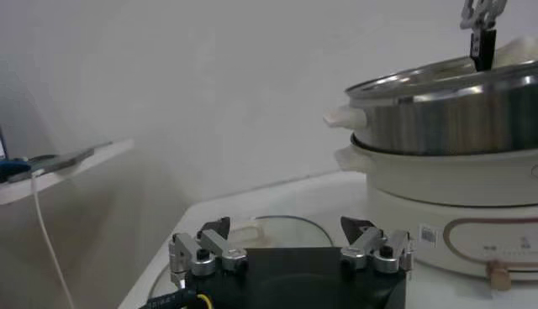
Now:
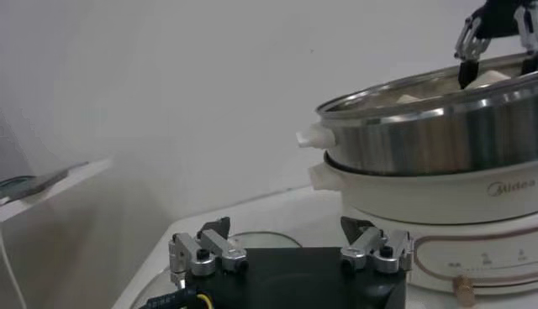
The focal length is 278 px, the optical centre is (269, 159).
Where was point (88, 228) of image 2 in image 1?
[109, 208]
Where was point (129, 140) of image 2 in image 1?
[150, 123]
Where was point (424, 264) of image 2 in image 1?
[457, 247]
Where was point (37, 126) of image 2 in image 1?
[63, 107]
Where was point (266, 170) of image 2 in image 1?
[285, 156]
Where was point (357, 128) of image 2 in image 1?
[389, 107]
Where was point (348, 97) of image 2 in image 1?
[377, 81]
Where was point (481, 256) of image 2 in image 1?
[519, 240]
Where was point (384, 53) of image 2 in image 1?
[411, 38]
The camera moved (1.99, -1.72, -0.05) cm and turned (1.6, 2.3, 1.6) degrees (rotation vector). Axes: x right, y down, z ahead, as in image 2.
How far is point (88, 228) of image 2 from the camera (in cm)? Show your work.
Match in image 1: (109, 208)
Lens distortion: small
Corrected for the turn = (109, 208) rotated by (-1.6, -2.3, -1.6) degrees = (94, 222)
Disparity in x = 94 - 88 = 6 px, too small to triangulate
Estimated depth ≈ 77.3 cm
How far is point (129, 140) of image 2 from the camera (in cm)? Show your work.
Match in image 1: (150, 123)
Lens distortion: small
Corrected for the turn = (150, 123) rotated by (-1.6, -2.3, -1.6) degrees = (136, 134)
Disparity in x = 136 - 129 = 7 px, too small to triangulate
Estimated depth ≈ 71.4 cm
